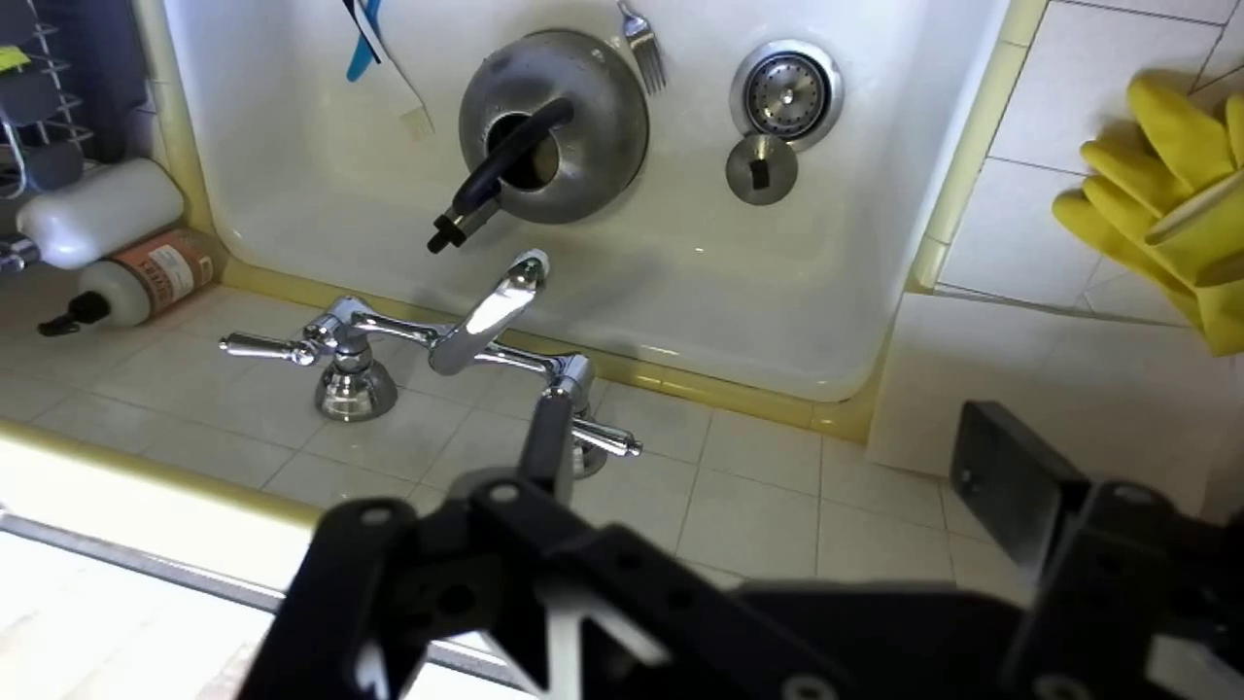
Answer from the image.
Prompt: What is the distance between the camera and the blue utensil? (Unit: inches) A rough figure will do. Answer in JSON.
Response: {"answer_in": 32}

Prompt: What is the distance between the camera and the drain strainer near (x=788, y=79)? (Unit: inches) A rough figure will do. Answer in JSON.
Response: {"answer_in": 28}

Prompt: What is the distance between the camera and the orange label? (Unit: inches) A rough figure will do. Answer in JSON.
Response: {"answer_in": 28}

Prompt: What is the distance between the camera and the kettle? (Unit: inches) A rough figure will do. Answer in JSON.
Response: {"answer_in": 26}

